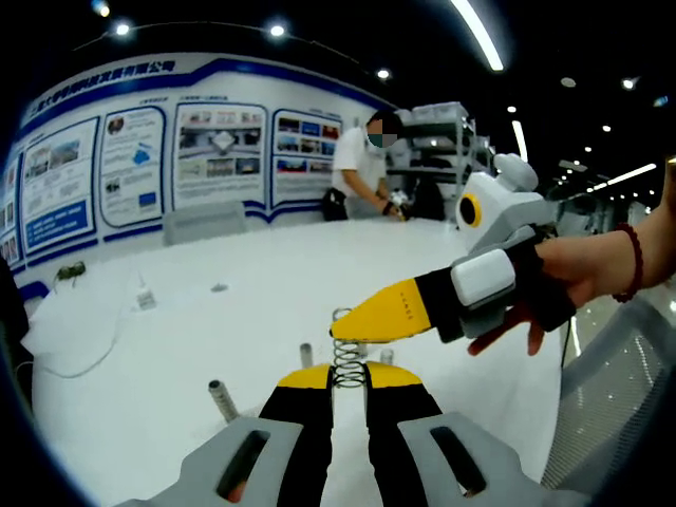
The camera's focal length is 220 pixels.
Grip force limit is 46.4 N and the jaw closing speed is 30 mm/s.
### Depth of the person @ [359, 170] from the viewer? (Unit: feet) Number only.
4.7

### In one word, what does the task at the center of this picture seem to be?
Gripping

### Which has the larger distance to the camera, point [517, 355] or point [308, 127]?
point [308, 127]

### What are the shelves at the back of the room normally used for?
Storing things

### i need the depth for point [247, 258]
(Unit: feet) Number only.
2.1

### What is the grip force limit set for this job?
46.4 N

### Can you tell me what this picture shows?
Yellow-tipped grippers hold a metal spring over a white table, while a person in a white shirt and a face mask stands in the background near wall display panels.

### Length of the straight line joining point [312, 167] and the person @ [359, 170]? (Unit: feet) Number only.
3.9

